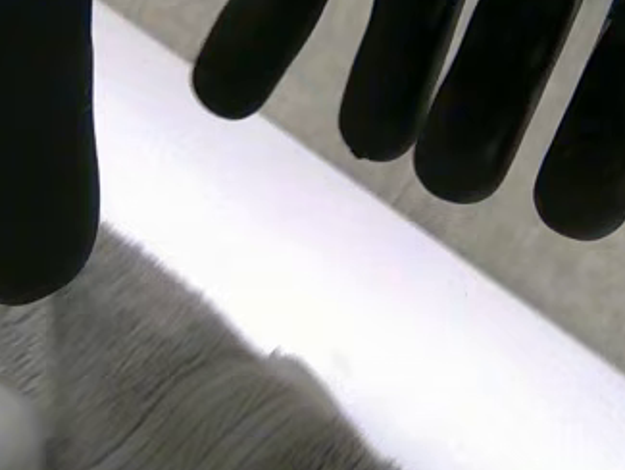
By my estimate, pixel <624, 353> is 52.8cm from the camera.
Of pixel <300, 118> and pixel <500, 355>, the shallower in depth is pixel <500, 355>.
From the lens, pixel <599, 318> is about 53.5cm away.
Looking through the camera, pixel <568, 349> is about 52.2cm away.
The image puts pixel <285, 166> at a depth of 58.8cm.
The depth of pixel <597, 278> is 53.4cm.
